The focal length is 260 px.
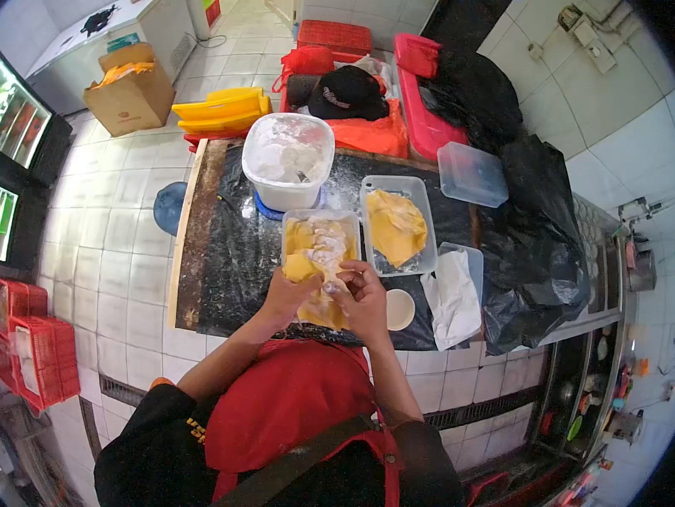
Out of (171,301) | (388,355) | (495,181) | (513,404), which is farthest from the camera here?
(513,404)

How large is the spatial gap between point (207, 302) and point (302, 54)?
0.976 meters

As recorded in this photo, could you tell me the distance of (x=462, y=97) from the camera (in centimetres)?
71.5

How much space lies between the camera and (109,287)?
1.209 metres

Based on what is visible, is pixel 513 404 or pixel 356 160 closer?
pixel 356 160

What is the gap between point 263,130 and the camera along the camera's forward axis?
1.535 feet

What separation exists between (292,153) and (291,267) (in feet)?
1.006

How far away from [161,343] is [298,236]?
4.220 ft

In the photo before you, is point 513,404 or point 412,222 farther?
point 513,404

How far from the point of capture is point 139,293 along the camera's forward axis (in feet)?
4.114

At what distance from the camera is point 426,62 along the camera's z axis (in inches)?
29.14

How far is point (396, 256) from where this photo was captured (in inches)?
24.75

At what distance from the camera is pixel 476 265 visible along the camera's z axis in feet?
2.204

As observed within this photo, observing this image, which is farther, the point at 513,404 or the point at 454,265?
the point at 513,404

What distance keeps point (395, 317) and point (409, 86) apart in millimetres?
756

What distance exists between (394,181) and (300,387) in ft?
1.735

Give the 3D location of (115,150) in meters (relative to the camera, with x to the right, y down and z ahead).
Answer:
(-1.730, -0.824, 1.356)

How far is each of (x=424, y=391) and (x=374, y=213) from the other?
1392 millimetres

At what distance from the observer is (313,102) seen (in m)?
0.815

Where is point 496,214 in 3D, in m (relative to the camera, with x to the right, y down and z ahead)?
(0.485, -0.117, 0.675)

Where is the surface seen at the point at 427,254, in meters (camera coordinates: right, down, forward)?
(0.224, 0.002, 0.623)

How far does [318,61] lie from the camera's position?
85.1 cm

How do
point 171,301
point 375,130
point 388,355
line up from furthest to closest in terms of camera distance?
point 375,130
point 171,301
point 388,355
